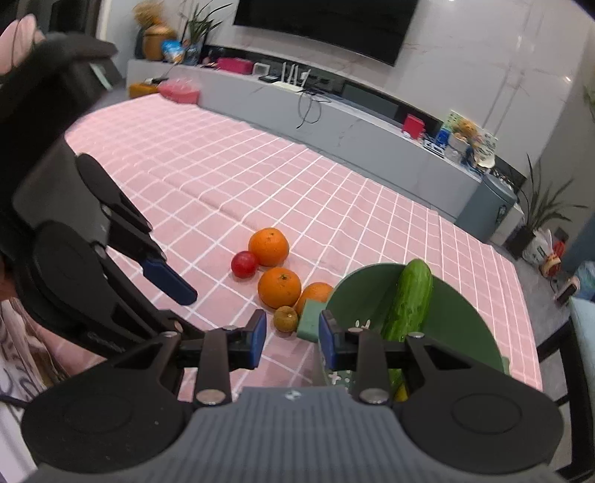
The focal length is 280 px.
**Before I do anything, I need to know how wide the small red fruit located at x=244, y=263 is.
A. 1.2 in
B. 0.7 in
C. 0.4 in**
A. 1.2 in

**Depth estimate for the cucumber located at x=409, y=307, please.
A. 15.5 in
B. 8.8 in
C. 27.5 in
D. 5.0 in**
B. 8.8 in

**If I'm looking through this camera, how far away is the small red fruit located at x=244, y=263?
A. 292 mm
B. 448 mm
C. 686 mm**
A. 292 mm

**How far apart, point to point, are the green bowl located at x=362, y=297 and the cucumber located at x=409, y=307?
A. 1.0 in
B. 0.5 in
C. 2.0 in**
C. 2.0 in

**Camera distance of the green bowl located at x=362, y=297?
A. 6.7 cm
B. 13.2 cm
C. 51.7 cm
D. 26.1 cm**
D. 26.1 cm

